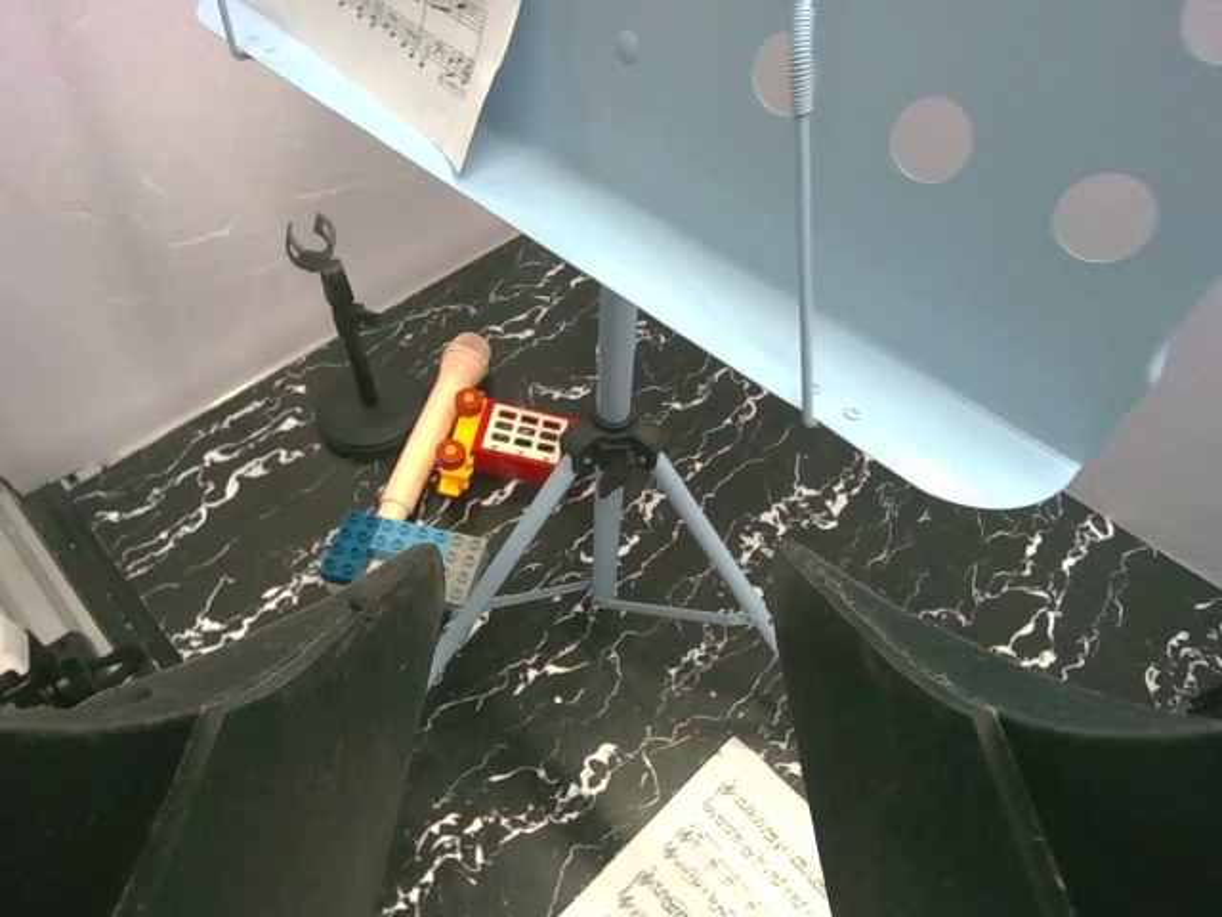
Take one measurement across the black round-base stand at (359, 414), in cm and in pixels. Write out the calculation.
Physical size ≈ 10.6 cm
Opposite edges: (315, 420), (421, 407)
Apparent size = sqrt((421 - 315)^2 + (420 - 407)^2) = 107 px
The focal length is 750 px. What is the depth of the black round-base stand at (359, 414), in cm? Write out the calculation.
Distance = focal length * physical size / apparent size = 750 * 10.6 / 107 = 74.3 cm
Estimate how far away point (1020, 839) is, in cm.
6.0
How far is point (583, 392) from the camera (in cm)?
80.7
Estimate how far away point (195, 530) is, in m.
0.686
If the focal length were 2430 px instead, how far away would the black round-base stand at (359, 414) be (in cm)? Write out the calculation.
Distance = focal length * physical size / apparent size = 2430 * 10.6 / 107 = 240.7 cm
